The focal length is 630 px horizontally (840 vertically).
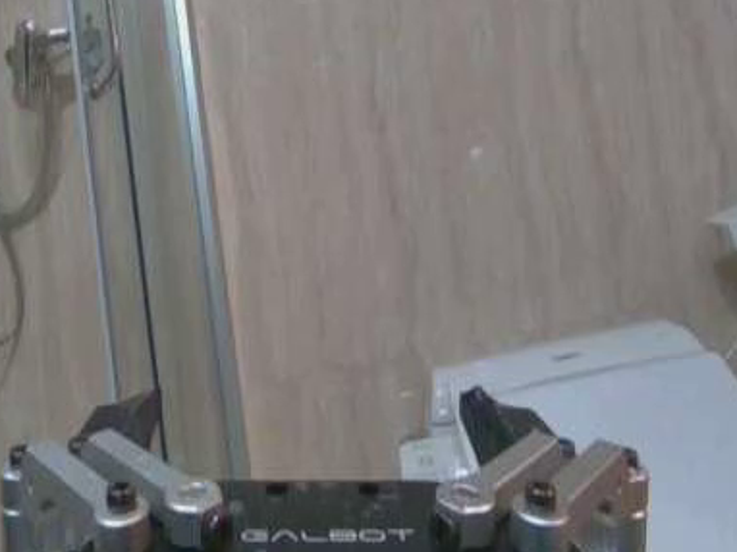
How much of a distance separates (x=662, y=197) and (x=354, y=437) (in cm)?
68.7

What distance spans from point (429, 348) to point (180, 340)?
50.4 cm

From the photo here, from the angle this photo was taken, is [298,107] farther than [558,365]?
Yes

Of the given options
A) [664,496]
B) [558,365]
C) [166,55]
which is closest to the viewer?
[664,496]

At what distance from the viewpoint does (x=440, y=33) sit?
4.249 ft

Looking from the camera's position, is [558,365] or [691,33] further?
[691,33]

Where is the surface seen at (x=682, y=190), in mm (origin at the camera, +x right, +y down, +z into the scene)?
(583, -125, 1261)

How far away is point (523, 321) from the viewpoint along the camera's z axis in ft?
4.18

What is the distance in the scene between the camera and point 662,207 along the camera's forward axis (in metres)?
1.26

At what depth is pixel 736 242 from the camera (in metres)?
1.13

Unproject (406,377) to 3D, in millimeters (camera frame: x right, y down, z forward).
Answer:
(67, 151, 1297)

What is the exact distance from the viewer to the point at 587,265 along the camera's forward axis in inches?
49.59

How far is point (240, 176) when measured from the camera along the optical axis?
4.262 ft

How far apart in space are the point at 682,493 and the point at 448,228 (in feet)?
1.85

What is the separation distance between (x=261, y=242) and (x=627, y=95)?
756 millimetres

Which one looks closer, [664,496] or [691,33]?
[664,496]

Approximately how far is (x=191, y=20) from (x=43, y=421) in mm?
719

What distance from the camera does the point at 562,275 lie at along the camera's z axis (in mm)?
1261

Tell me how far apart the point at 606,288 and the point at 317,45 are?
67.2 cm

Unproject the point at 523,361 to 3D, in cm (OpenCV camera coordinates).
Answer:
(24.1, 10.1, 105.8)

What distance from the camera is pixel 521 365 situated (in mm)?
1048

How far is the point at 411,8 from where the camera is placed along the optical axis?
1293 mm

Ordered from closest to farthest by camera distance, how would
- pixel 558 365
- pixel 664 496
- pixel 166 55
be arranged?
pixel 664 496 < pixel 558 365 < pixel 166 55
